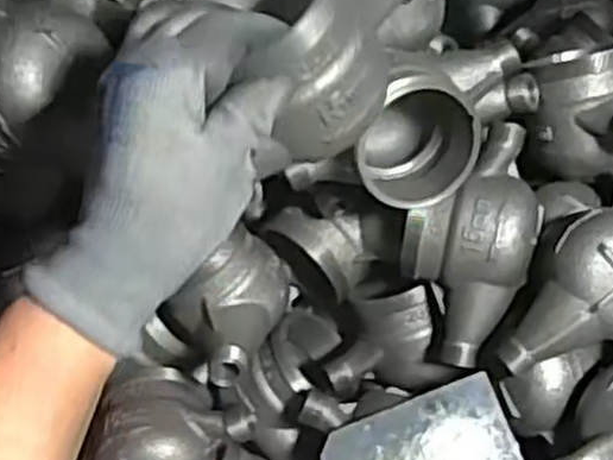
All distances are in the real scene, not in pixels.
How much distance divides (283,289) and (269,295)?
0.026m

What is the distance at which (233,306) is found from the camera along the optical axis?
0.631 m

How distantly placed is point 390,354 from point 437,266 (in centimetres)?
8.9

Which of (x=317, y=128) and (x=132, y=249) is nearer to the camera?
(x=132, y=249)

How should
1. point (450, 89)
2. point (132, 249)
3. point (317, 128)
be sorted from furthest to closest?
point (450, 89), point (317, 128), point (132, 249)

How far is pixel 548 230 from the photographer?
1.983 feet

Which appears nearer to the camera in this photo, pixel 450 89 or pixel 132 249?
pixel 132 249

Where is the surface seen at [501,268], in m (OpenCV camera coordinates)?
(0.126, 0.025, 0.580)

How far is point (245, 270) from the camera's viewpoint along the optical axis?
636mm

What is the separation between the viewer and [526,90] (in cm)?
59.8

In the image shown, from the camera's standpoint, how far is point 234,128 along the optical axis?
14.69 inches

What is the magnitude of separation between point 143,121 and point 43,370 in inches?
3.90

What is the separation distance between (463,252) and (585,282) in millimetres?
78

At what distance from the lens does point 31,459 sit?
34.5 centimetres

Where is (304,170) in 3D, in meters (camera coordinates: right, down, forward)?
(0.000, -0.036, 0.567)

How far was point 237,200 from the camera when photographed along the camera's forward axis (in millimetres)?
370

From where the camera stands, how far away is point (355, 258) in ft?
2.107

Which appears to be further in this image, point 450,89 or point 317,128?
point 450,89

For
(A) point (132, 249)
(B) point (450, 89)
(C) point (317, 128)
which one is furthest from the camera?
(B) point (450, 89)

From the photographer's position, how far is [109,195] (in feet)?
1.156

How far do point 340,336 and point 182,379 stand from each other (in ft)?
0.407

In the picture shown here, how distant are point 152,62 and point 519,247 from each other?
305 millimetres

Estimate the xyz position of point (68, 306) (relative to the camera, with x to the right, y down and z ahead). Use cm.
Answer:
(-8.8, 2.9, 35.1)
